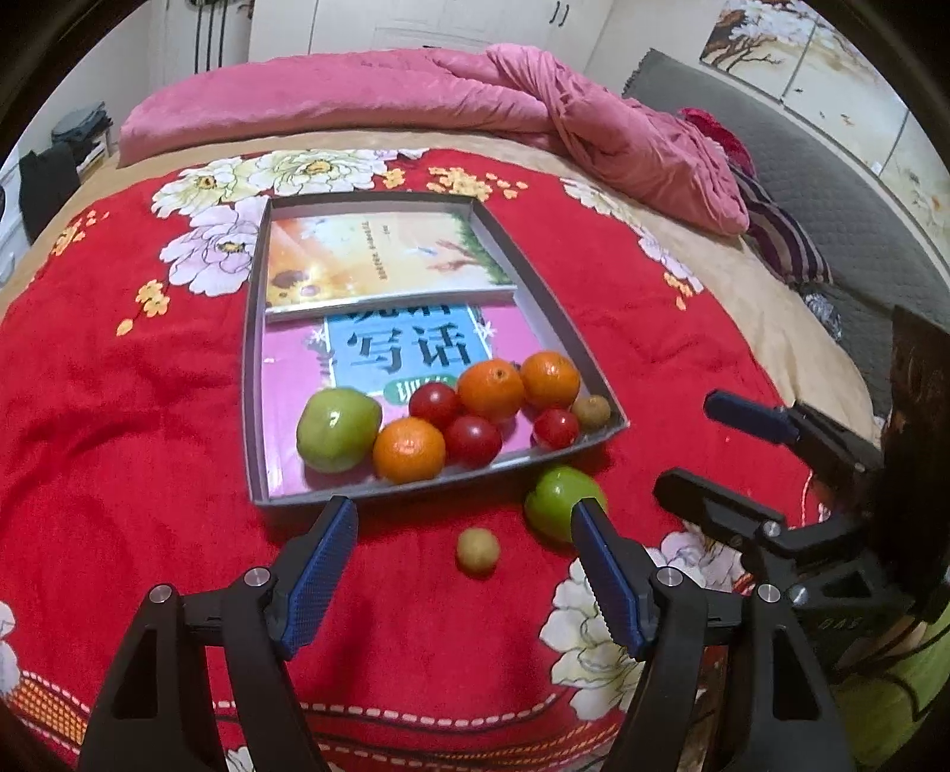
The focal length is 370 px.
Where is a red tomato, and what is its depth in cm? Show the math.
Location: (473, 440)
Opposite edges: (445, 432), (500, 449)
Span in the image = √((500 − 445)² + (449 − 432)²) = 58 px
Physical span ≈ 3.2 cm
Distance = focal length × physical span ÷ span in the image = 370 × 3.2 ÷ 58 = 20.4 cm
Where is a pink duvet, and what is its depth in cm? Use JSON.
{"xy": [516, 92], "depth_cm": 59.0}
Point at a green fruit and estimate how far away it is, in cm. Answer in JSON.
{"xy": [338, 427], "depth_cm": 16.9}
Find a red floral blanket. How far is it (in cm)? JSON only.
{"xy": [430, 665], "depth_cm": 15.2}
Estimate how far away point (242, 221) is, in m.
0.287
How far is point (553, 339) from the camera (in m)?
0.287
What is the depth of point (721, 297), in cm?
46.6
